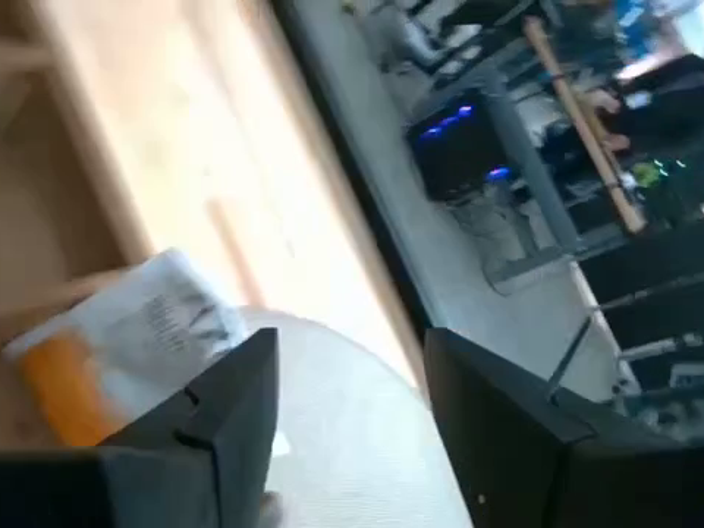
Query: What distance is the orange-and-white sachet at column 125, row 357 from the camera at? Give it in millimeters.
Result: ~125 mm
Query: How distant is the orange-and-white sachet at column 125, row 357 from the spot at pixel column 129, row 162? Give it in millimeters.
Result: ~127 mm
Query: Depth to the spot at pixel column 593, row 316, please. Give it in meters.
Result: ~3.954 m
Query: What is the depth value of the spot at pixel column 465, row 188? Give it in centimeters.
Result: ~270.1 cm
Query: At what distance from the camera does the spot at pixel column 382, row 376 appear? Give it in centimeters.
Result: ~31.1 cm
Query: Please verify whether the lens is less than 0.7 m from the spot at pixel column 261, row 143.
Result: Yes
